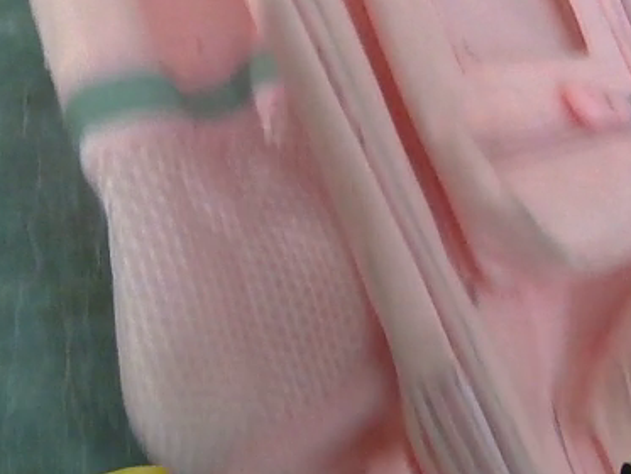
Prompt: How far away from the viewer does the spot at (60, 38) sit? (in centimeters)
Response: 14.6 cm.

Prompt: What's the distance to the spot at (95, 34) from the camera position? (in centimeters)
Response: 14.4 cm.

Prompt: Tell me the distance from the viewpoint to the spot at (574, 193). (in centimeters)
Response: 16.3 cm.

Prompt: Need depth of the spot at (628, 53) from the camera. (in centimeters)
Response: 20.7 cm.

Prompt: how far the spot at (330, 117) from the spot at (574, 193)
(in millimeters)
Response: 69 mm.

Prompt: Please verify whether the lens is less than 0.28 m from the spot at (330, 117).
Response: Yes.

